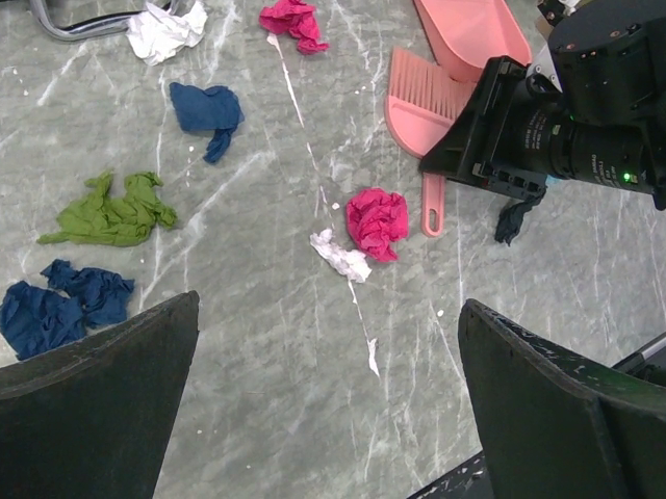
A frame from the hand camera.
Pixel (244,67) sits 15 in from the camera.
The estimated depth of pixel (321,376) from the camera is 14 in.
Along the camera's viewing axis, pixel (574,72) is 10 in out.
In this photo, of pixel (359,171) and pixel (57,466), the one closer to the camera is pixel (57,466).
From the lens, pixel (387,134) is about 17 in away.
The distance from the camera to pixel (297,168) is 15 in.
